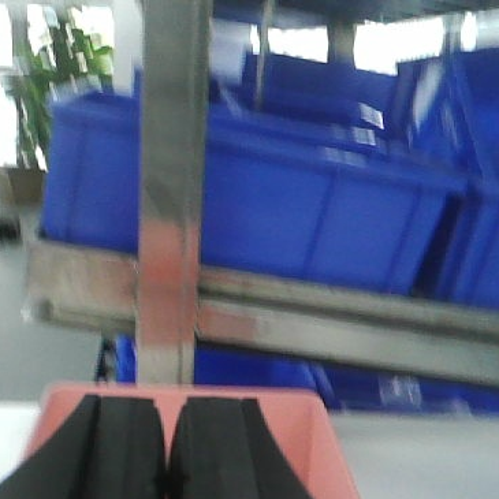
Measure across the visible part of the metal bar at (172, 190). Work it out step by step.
Real size ≈ 5.8 cm
Edge pixels: (141, 190), (201, 191)
Apparent size = sqrt((201 - 141)^2 + (191 - 190)^2) = 60 px
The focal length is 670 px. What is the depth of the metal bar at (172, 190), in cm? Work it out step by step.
Distance = focal length * real size / apparent size = 670 * 5.8 / 60 = 64.8 cm
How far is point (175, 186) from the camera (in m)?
0.642
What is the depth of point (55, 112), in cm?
70.4
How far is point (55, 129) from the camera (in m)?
0.756
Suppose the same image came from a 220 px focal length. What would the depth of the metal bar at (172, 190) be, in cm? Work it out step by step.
Distance = focal length * real size / apparent size = 220 * 5.8 / 60 = 21.3 cm
